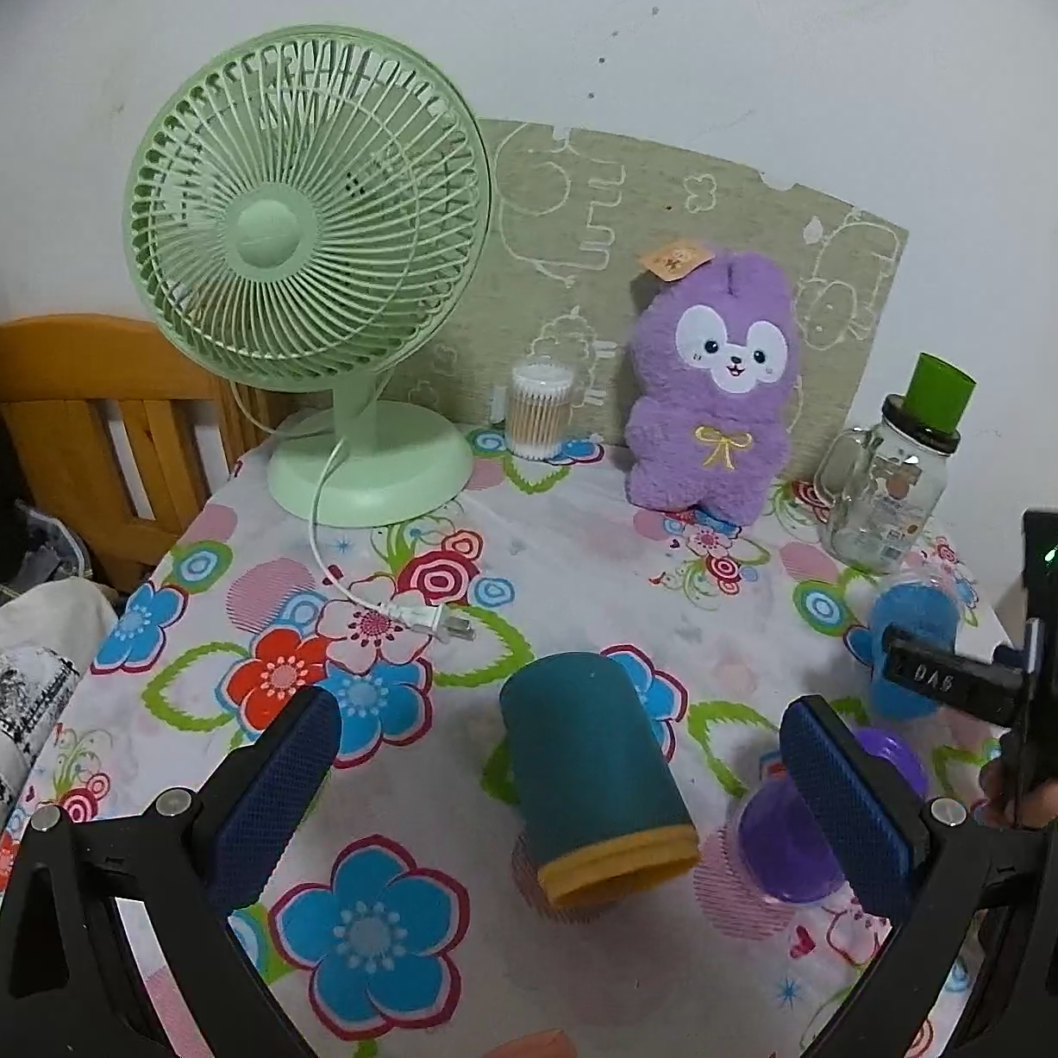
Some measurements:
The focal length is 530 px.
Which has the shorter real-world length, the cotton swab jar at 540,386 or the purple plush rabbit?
the cotton swab jar
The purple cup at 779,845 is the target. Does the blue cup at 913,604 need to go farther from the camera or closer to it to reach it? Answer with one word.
closer
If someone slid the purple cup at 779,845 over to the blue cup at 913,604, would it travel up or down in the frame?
up
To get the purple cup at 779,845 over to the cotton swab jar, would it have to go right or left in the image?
left
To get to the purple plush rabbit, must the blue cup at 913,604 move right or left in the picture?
left
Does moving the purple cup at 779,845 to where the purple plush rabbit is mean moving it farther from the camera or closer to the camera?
farther
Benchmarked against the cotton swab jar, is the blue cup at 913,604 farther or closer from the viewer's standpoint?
closer
